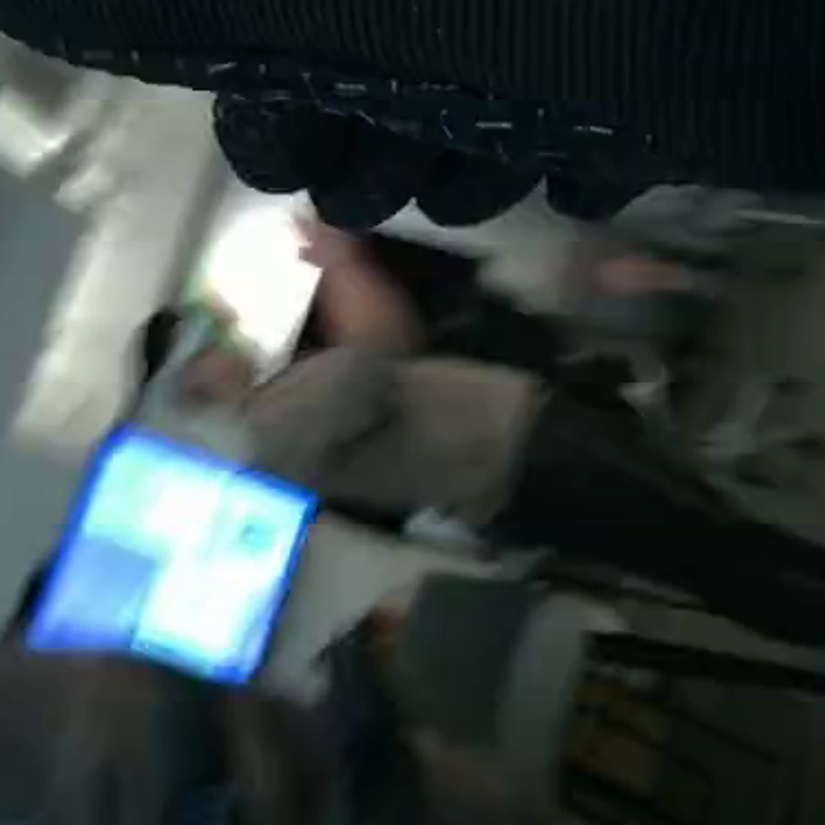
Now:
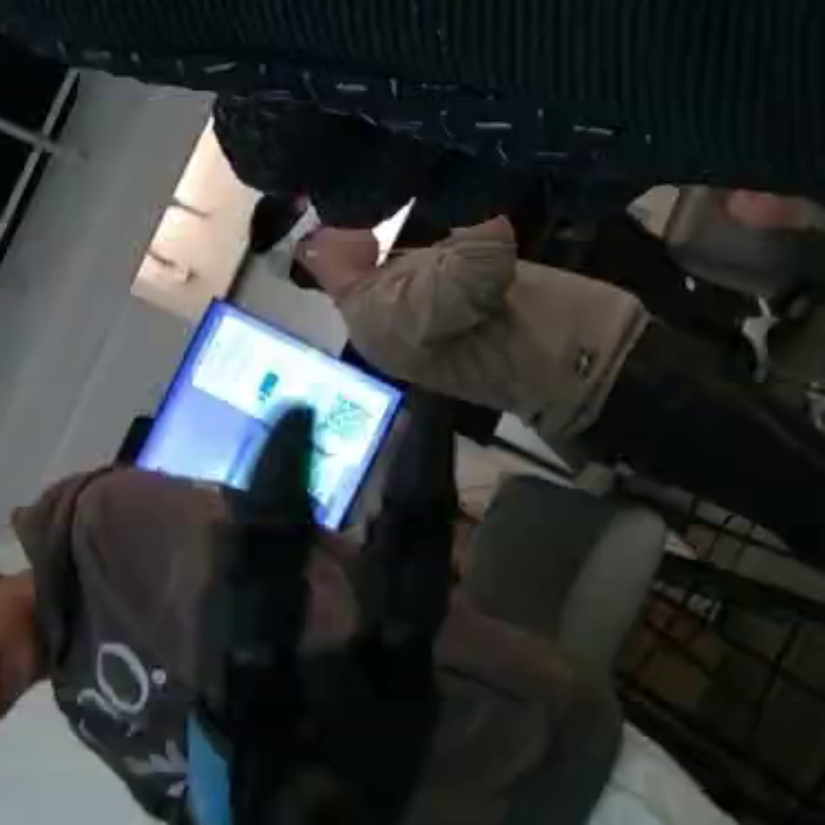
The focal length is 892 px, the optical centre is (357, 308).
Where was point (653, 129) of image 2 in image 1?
on the gripper
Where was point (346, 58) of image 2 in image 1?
on the gripper
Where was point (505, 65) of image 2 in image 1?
on the gripper
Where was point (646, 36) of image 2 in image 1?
on the gripper
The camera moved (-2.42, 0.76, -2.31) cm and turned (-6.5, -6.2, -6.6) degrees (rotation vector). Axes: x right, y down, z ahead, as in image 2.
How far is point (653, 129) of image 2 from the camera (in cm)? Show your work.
In image 1: it moves with the camera, so can't triangulate
Estimated depth ≈ 6.4 cm
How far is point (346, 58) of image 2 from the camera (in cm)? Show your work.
In image 1: it moves with the camera, so can't triangulate
Estimated depth ≈ 7.2 cm
